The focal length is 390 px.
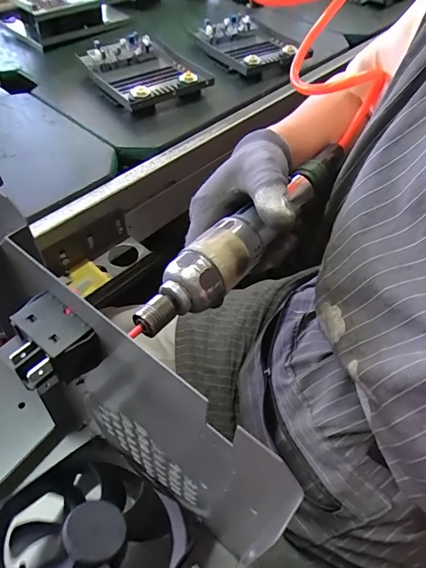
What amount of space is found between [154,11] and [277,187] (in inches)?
35.73

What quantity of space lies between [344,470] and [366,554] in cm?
7.4

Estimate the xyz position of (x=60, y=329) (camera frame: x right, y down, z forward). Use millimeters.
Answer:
(-57, 17, 147)

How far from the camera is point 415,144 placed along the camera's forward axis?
24.3 cm

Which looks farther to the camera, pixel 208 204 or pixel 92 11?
pixel 92 11

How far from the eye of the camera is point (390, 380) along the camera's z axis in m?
0.229

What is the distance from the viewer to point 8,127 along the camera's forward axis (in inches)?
21.08

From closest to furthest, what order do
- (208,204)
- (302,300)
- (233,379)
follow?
(208,204), (302,300), (233,379)

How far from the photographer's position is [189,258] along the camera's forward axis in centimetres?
24.9

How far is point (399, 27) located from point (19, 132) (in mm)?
460

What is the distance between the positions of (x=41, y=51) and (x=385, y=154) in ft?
2.275

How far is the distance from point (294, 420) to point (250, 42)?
70.6 cm

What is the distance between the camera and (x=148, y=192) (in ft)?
1.756

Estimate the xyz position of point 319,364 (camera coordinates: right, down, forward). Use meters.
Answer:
(0.095, 0.072, 0.350)

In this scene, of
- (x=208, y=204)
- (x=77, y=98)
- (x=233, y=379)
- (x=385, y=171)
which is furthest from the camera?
(x=77, y=98)

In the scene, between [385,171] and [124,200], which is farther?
[124,200]

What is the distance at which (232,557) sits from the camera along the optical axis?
24.3cm

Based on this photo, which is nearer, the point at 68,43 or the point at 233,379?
the point at 233,379

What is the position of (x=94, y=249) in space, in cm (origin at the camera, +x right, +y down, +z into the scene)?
(-15.5, -4.5, 51.3)

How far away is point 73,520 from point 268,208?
8.45 inches

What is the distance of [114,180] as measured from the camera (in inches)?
19.44

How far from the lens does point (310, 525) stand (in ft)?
1.147

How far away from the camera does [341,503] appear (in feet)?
1.048
